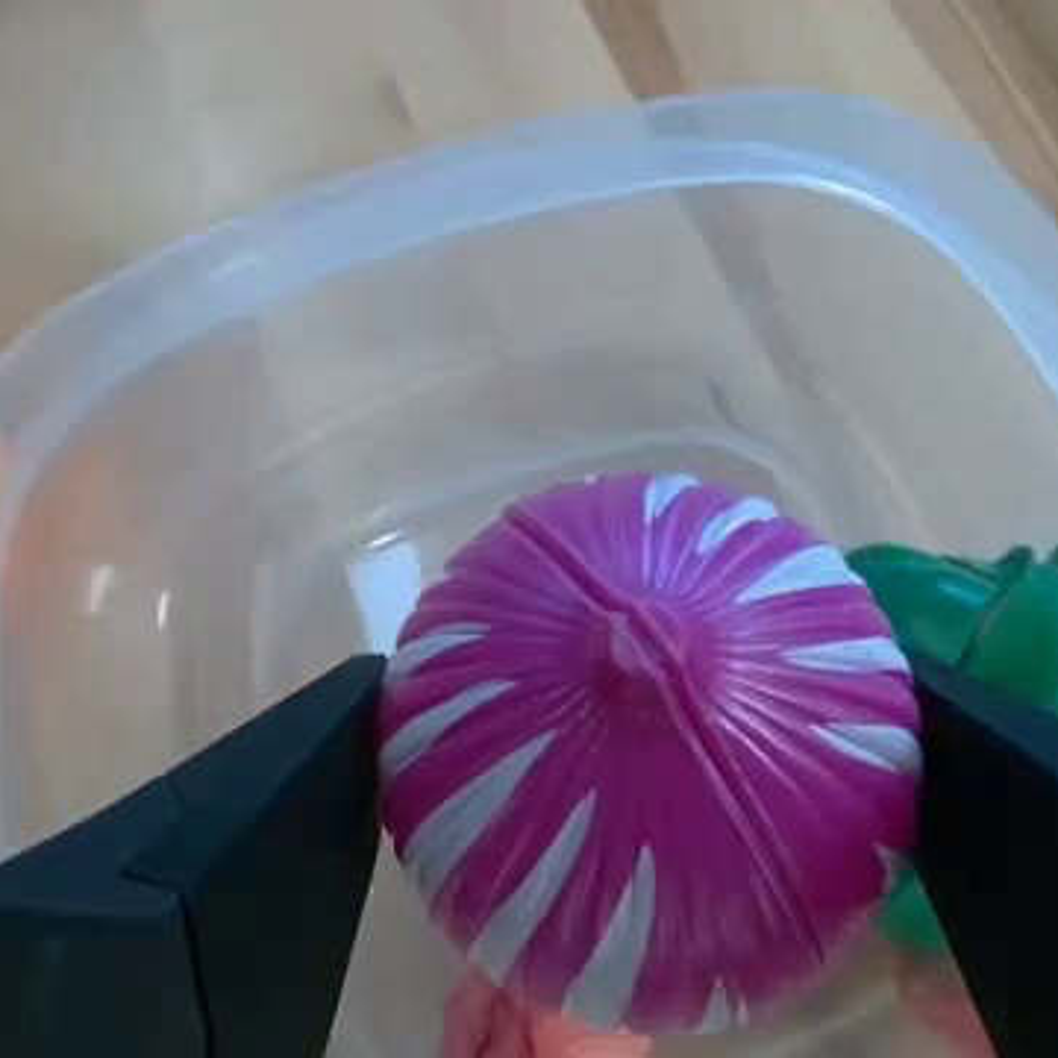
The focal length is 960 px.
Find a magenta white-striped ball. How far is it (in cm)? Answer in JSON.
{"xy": [650, 765], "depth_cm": 7.9}
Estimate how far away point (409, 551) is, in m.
0.171
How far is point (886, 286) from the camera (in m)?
0.180
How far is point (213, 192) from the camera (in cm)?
19.2
